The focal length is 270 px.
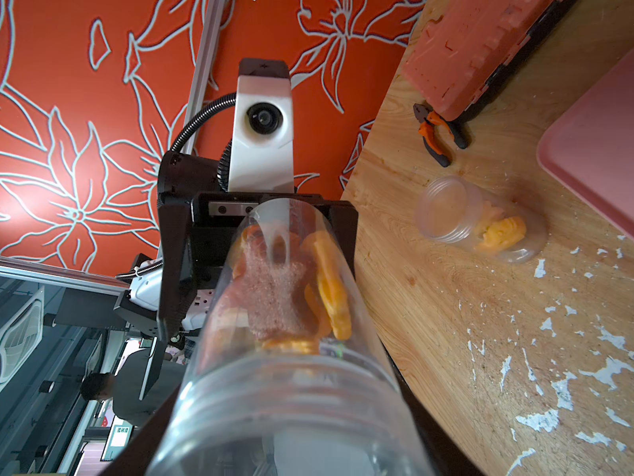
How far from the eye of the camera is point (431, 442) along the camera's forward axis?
6.7cm

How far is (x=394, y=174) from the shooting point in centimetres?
56.8

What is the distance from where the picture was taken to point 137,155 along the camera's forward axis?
23.31 inches

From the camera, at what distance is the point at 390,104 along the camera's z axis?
2.072 ft

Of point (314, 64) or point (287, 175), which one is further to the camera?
point (314, 64)

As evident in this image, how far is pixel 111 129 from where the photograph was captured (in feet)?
1.822

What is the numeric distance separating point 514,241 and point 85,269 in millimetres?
919

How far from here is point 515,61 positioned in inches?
14.65

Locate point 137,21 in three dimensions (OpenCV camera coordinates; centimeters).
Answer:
(-36.4, -40.9, 49.5)

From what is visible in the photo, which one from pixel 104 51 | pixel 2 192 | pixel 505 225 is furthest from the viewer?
pixel 2 192

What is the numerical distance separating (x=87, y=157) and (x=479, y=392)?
0.829 meters

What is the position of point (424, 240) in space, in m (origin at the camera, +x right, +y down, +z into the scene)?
(0.175, 0.003, 0.460)

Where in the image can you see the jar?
(290, 392)

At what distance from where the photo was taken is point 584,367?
10.51 inches

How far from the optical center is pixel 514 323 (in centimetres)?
32.1

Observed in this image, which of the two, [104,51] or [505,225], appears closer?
[505,225]

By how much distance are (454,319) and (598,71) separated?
29.8 centimetres

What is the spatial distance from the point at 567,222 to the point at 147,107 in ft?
2.416
